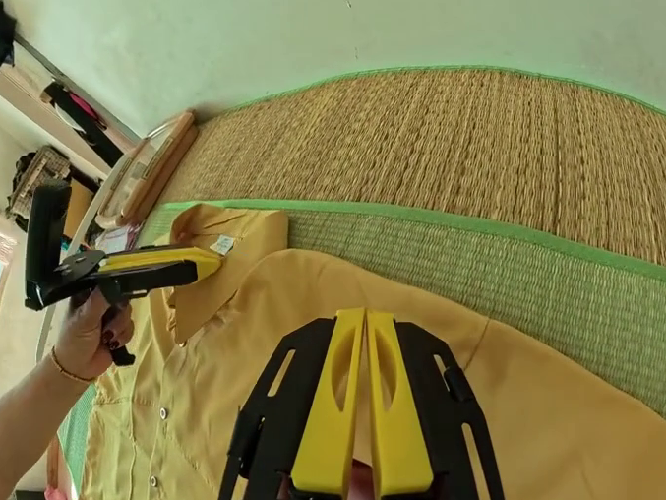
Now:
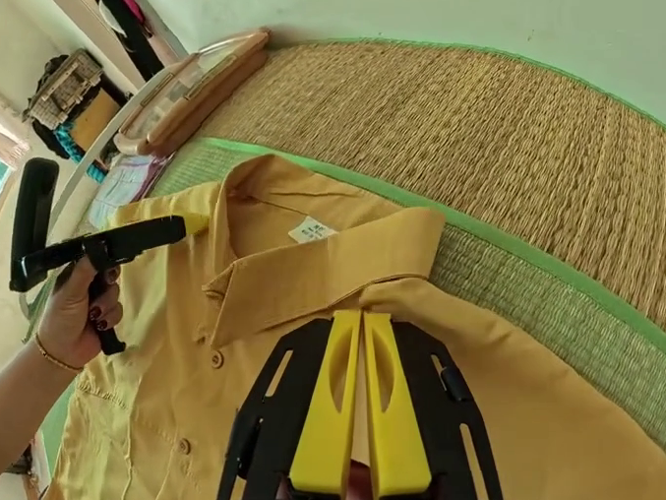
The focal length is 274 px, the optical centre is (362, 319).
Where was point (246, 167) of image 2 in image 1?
[185, 216]
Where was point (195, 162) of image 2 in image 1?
[159, 223]
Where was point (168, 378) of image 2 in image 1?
[154, 362]
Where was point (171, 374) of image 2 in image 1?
[156, 358]
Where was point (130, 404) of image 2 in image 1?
[132, 394]
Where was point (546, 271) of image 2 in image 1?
[356, 213]
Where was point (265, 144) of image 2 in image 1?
[200, 198]
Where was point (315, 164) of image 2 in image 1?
[228, 202]
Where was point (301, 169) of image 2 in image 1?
[219, 208]
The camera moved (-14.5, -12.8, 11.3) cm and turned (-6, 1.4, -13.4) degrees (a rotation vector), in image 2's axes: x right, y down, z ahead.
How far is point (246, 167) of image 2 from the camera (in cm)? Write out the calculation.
Match in image 1: (185, 216)
Lens distortion: too large to triangulate
Depth by eye ≈ 29.6 cm
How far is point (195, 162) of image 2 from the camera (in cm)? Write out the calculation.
Match in image 1: (159, 223)
Lens distortion: too large to triangulate
Depth by eye ≈ 42.5 cm
